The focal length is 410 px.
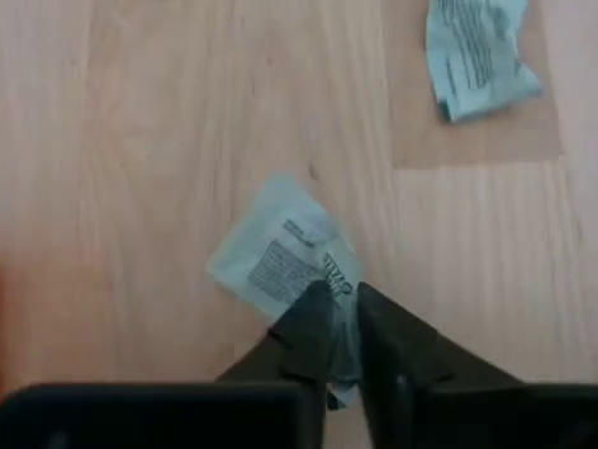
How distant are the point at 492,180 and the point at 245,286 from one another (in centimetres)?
7.5

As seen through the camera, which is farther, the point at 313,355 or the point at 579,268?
the point at 579,268

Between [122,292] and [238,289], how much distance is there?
0.110 ft

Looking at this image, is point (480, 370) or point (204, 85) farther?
point (204, 85)

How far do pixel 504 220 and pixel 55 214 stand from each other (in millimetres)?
130

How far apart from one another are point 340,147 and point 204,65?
5.0 centimetres

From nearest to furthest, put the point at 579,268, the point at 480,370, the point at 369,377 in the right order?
the point at 480,370, the point at 369,377, the point at 579,268

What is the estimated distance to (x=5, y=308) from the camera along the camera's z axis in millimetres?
117

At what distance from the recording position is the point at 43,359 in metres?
0.113

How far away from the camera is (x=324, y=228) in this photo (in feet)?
0.378

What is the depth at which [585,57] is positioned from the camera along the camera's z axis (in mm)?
121

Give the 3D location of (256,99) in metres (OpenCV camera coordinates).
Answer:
(-0.013, -0.038, 0.124)

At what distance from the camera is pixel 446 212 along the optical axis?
0.377 feet

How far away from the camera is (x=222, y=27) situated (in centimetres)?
12.9

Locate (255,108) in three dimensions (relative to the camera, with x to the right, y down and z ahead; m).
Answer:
(-0.013, -0.035, 0.124)

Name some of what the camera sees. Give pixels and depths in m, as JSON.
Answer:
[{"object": "pale green sachet", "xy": [285, 256], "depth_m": 0.114}]

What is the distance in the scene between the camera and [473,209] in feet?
0.376

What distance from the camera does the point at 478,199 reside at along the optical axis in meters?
0.115
